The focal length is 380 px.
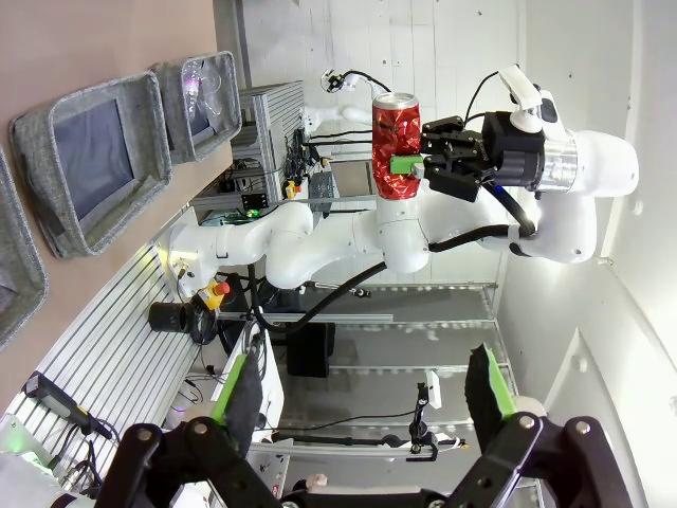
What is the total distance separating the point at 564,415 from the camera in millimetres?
2262

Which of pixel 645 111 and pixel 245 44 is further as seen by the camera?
pixel 245 44

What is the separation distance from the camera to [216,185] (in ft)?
7.848

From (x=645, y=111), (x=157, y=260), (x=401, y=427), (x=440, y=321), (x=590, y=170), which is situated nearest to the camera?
(x=590, y=170)

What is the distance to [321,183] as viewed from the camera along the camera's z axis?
266.7cm

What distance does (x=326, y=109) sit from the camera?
8.677 ft

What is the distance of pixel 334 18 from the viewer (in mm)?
2919

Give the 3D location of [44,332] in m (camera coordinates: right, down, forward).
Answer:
(-0.425, 0.105, 0.423)

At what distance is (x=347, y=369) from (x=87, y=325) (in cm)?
303.4

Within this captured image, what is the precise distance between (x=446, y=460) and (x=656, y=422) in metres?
1.717

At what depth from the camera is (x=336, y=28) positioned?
9.712 feet

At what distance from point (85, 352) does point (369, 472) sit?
2.528m

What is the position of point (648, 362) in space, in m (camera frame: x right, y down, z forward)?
(1.491, 0.503, 1.395)

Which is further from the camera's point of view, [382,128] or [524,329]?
[524,329]

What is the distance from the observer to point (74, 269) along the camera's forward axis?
49.4 cm

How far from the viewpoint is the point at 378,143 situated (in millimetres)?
431

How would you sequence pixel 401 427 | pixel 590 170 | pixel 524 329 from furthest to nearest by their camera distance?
pixel 524 329, pixel 401 427, pixel 590 170

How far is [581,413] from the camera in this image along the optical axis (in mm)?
2030

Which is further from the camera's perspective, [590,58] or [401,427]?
[401,427]

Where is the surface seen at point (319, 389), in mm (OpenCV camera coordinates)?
(-208, 1193, 3370)

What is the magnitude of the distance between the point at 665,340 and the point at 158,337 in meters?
2.021

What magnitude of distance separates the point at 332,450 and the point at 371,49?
317.0 centimetres

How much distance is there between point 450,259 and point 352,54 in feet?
7.498
